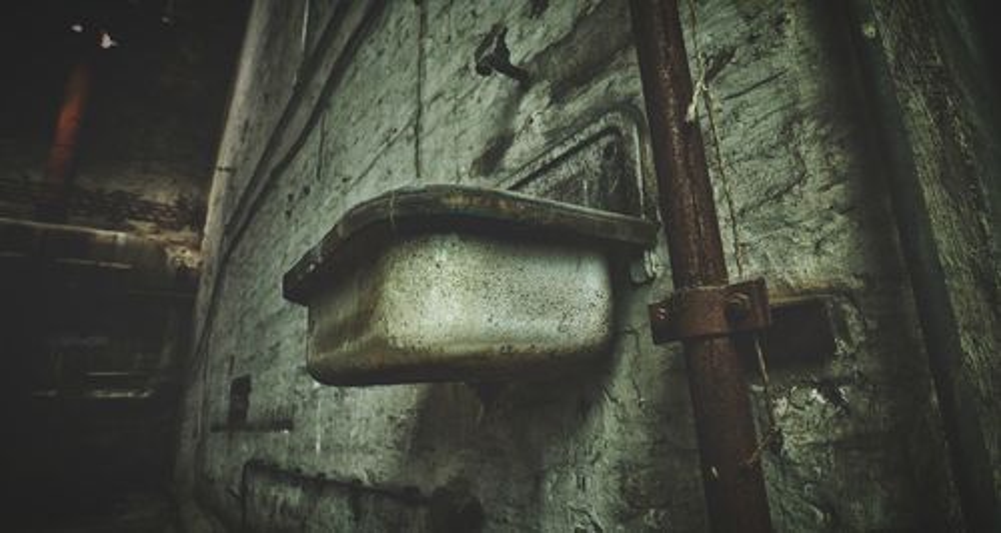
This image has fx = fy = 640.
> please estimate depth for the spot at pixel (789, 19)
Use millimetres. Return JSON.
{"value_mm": 738}
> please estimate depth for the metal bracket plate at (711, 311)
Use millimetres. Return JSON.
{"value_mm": 636}
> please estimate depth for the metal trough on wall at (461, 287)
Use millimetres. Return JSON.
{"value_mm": 719}
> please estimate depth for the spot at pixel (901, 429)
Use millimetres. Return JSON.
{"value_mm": 608}
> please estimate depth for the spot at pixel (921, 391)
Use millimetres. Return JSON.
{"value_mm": 603}
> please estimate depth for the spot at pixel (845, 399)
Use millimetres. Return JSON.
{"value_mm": 641}
